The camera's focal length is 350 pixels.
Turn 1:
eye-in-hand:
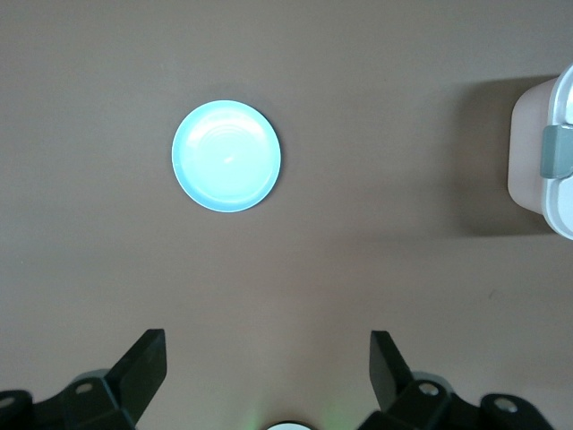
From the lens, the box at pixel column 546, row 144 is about 16.7 in away.
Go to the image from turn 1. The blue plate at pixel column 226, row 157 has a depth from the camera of 23.2 in.
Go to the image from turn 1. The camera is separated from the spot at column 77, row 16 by 22.1 in.
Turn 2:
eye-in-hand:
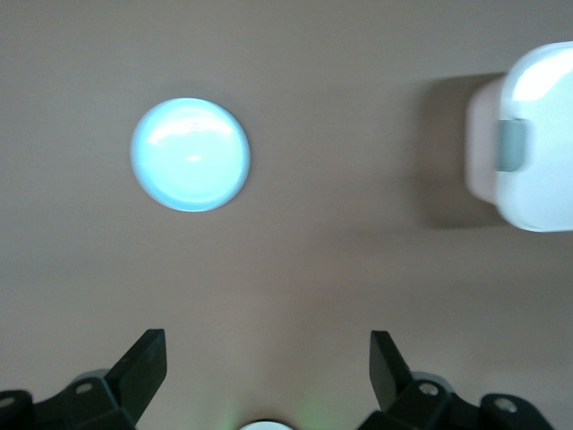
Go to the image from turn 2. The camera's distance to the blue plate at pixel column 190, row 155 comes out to 22.8 in.
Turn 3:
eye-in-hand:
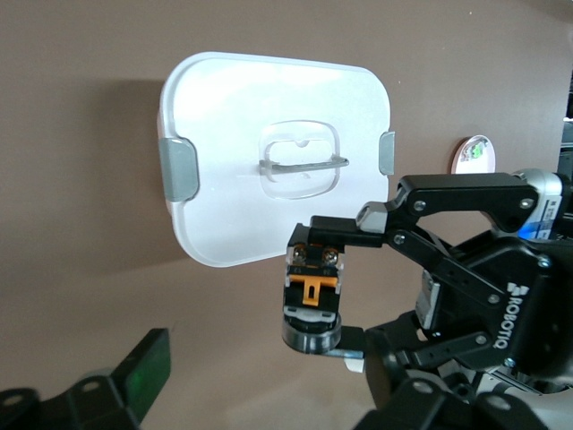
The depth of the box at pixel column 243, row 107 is 15.1 in.
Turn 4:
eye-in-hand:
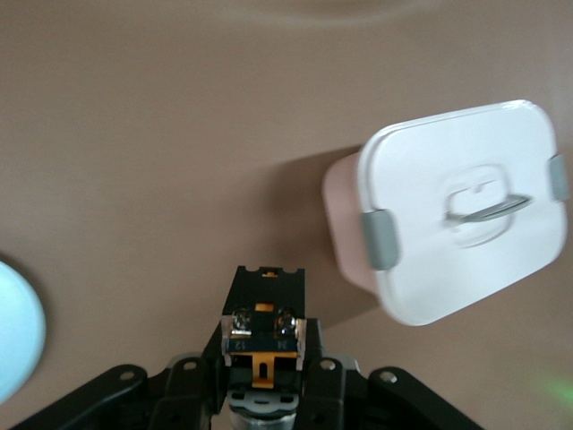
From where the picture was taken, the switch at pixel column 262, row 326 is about 4.6 in away.
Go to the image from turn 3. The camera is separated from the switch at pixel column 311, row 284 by 8.1 in.
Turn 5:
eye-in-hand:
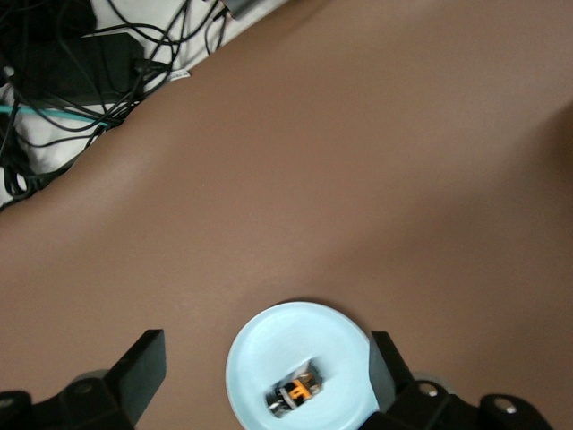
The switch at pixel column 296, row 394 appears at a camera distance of 15.4 in.
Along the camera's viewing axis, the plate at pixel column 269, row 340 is 16.8 in out.
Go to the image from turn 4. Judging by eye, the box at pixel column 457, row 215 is 16.5 in from the camera.
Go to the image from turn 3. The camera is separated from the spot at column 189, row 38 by 19.0 in.
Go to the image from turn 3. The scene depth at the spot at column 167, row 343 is 6.0 in.
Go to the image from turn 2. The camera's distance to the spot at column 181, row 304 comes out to 25.3 in.
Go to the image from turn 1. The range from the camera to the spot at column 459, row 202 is 23.2 in.
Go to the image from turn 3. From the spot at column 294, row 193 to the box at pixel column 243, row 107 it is 4.8 in.
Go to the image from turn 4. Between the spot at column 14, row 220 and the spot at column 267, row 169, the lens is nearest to the spot at column 14, row 220.
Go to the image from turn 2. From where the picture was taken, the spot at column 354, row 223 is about 24.2 in away.
